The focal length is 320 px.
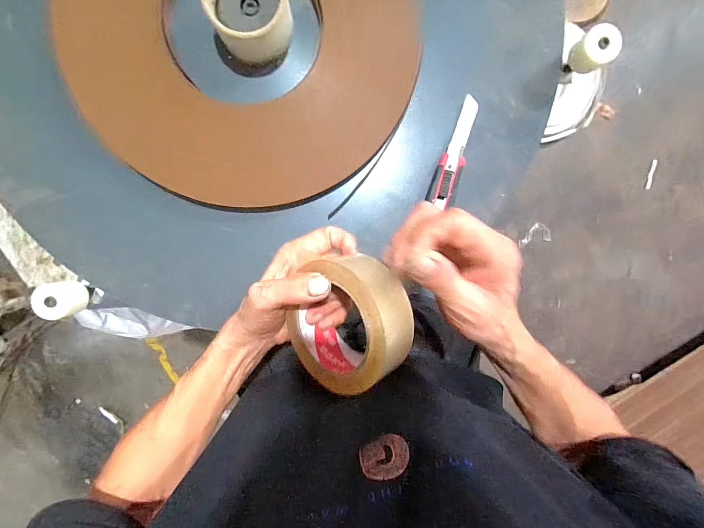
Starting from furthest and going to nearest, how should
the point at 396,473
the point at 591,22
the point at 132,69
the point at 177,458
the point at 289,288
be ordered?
1. the point at 591,22
2. the point at 132,69
3. the point at 177,458
4. the point at 289,288
5. the point at 396,473

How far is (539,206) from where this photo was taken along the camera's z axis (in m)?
1.455

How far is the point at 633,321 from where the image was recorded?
158.2 centimetres

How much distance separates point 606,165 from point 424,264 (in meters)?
1.638

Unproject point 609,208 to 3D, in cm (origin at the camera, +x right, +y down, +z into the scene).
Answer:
(114.3, -24.4, 143.8)

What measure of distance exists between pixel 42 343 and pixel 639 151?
259.2 cm

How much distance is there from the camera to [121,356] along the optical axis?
1.357 meters

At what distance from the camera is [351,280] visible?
0.778 feet

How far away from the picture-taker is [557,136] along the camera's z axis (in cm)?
137.4

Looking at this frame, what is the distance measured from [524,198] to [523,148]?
1.204 meters

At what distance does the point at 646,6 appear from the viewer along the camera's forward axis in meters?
1.325

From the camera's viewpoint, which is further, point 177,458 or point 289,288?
point 177,458

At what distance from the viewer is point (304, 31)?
388mm

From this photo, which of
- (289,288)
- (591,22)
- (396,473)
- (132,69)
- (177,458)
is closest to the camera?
(396,473)

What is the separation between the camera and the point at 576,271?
4.816 ft

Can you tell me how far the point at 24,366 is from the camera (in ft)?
4.349

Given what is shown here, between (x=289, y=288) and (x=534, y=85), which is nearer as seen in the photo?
(x=289, y=288)

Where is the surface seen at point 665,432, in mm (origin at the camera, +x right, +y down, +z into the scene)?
(1041, 560, 1077)

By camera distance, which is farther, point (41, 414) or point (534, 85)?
point (41, 414)

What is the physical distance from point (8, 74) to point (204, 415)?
1.518 ft

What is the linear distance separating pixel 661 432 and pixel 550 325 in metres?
0.501

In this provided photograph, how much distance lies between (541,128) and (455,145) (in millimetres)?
110

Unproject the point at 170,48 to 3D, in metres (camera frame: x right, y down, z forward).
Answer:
(-0.207, -0.246, 0.370)
